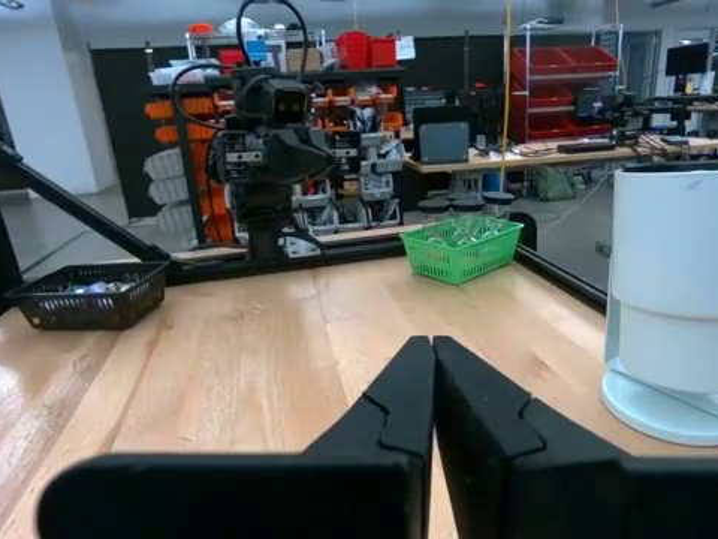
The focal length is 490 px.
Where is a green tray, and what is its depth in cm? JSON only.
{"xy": [445, 262], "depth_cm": 65.0}
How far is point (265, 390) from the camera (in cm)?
44.4
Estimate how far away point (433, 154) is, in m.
2.32
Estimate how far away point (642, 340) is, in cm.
34.2
